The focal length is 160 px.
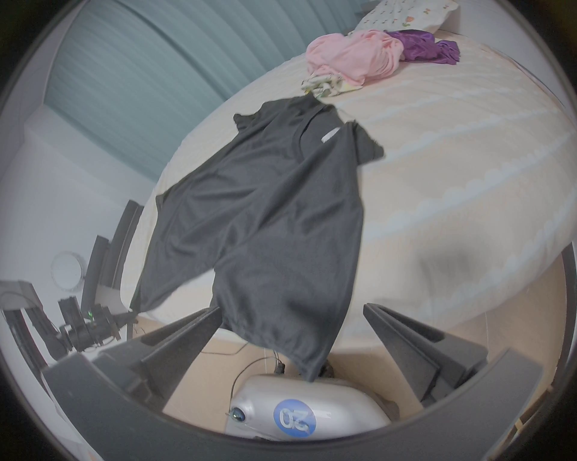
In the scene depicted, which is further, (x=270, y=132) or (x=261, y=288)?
(x=270, y=132)

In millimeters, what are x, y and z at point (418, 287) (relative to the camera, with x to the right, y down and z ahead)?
(98, 42, 92)

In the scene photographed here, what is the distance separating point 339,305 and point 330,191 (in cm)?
11.1

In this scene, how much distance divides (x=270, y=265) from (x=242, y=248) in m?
0.052

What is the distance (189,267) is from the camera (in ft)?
0.782

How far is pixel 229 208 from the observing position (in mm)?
242

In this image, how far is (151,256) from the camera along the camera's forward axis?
0.362 m

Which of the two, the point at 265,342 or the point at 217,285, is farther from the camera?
the point at 217,285

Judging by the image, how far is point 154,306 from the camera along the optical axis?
10.94 inches

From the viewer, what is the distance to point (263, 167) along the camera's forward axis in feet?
0.788

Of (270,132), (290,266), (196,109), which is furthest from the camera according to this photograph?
(196,109)

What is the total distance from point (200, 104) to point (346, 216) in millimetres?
1861

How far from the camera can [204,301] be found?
0.194 meters

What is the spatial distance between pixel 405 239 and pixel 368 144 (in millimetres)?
120

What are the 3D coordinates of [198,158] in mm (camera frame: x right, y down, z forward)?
(-327, -268, 492)

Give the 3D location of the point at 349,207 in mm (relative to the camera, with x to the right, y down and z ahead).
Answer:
(58, -22, 141)

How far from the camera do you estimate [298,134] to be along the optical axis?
228 mm

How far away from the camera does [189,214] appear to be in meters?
0.318

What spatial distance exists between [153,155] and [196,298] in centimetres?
241.0

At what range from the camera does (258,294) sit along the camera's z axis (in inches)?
6.02

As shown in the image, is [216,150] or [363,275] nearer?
[363,275]

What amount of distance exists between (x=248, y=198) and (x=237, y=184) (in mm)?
58

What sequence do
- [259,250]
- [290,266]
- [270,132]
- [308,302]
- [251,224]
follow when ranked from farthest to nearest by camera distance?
[270,132] > [251,224] > [259,250] > [290,266] > [308,302]
